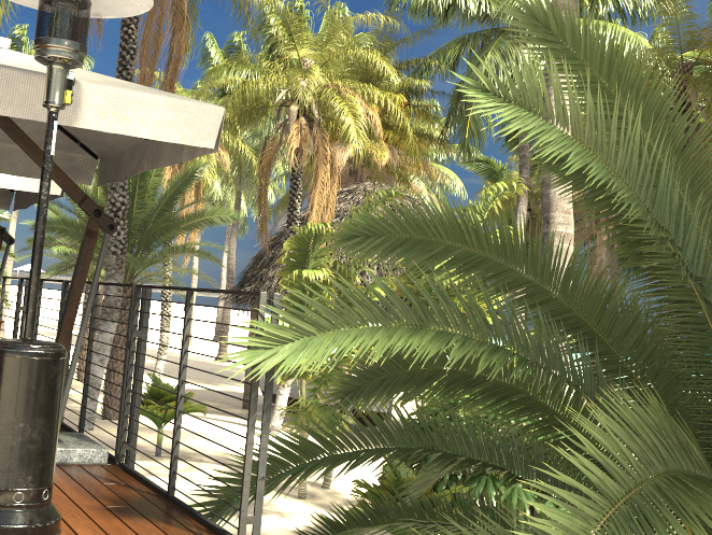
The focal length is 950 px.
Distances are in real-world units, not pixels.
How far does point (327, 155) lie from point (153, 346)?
3416cm

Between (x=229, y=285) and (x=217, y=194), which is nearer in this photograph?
(x=229, y=285)

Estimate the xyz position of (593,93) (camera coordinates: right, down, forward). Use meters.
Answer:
(1.13, -0.83, 4.58)

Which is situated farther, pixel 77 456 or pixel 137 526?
pixel 77 456

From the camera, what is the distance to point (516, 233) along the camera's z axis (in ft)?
16.0

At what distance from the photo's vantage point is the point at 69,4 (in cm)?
365

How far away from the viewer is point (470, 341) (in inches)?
153

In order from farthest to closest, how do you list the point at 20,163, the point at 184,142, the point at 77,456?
the point at 20,163
the point at 77,456
the point at 184,142

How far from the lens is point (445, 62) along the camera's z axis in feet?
94.9

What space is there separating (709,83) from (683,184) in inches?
598

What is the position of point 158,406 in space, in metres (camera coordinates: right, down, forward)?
(-3.25, 2.28, 15.65)

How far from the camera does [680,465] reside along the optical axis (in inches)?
122

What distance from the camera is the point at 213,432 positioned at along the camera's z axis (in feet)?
65.1

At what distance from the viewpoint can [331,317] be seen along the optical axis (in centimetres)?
380

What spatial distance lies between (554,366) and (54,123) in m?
2.27

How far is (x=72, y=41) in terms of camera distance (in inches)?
144

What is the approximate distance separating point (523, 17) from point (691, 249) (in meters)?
1.45

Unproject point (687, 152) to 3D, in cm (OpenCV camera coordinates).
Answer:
(153, -54, 449)

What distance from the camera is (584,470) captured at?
8.51 ft

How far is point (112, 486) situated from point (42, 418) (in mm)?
1191

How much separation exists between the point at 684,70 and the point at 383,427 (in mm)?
17527

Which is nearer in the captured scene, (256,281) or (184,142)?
(184,142)

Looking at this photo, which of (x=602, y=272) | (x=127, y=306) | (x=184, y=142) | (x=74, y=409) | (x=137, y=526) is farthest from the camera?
(x=74, y=409)
